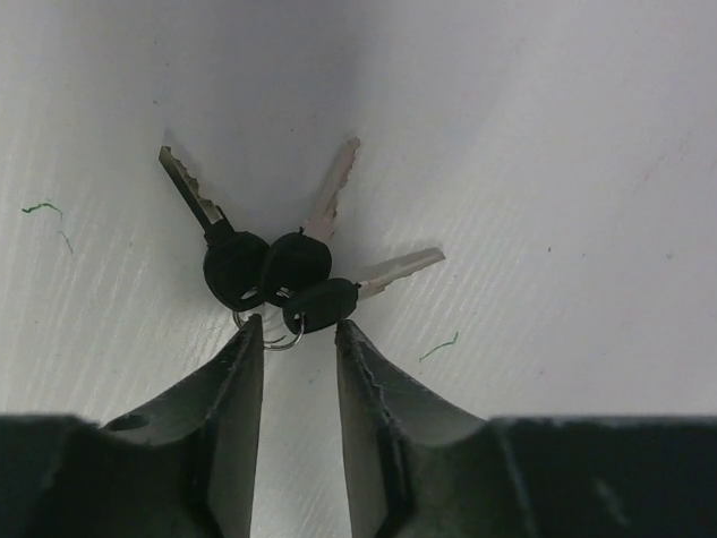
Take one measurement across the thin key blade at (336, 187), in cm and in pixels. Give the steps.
Real size: about 3.2 cm
Edges: (313, 237), (359, 141)
Size in pixels = sqrt((359 - 313)^2 + (237 - 141)^2) = 106 px
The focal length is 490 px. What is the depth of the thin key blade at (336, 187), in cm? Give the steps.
Depth = focal length * real size / size in pixels = 490 * 3.2 / 106 = 14.8 cm
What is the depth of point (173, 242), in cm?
14.9
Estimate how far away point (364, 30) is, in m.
0.131
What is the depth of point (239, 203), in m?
0.146
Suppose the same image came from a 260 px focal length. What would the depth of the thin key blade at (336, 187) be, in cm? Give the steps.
Depth = focal length * real size / size in pixels = 260 * 3.2 / 106 = 7.8 cm
